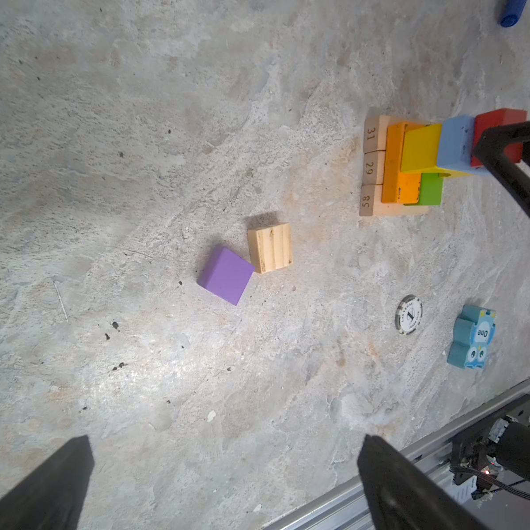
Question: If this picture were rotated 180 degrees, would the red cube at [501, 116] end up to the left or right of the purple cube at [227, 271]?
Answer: left

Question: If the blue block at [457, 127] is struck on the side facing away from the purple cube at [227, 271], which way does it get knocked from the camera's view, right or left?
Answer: left

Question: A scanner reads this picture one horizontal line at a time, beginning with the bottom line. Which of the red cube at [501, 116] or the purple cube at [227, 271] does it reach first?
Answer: the purple cube

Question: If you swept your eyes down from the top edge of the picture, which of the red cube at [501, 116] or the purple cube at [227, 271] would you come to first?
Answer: the red cube

